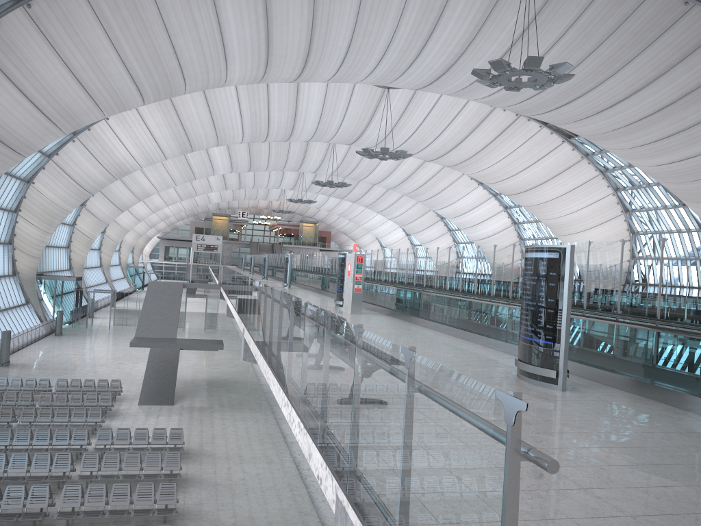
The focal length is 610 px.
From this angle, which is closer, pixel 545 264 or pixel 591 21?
pixel 545 264

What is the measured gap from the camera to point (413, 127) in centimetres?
4768

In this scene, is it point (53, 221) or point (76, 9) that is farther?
point (53, 221)

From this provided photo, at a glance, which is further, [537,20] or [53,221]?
[53,221]

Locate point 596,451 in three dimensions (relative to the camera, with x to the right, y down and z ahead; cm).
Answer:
(208, 159, 512)

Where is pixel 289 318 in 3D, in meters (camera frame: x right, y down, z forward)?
(-0.67, 0.61, 6.67)

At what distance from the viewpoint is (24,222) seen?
42.6m

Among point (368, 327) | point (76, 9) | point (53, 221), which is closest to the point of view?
point (368, 327)

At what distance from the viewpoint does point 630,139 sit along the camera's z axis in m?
36.1

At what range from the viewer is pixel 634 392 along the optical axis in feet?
26.0

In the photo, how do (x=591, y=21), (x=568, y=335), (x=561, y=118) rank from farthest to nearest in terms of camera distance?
(x=561, y=118), (x=591, y=21), (x=568, y=335)

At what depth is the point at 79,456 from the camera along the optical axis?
18.8 meters

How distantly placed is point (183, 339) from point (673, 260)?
2022 cm

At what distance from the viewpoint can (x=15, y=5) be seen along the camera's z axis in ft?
71.8

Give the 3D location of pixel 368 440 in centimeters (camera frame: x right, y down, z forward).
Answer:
(10, 99, 338)

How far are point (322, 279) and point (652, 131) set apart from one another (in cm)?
2088

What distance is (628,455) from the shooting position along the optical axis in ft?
16.6

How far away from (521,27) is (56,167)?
31258 millimetres

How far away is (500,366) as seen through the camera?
955 centimetres

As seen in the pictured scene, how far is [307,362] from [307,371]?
91 mm

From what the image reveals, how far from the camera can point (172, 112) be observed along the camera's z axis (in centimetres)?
4198

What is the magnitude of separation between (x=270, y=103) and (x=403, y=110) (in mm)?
9948

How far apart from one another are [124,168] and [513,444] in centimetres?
4772
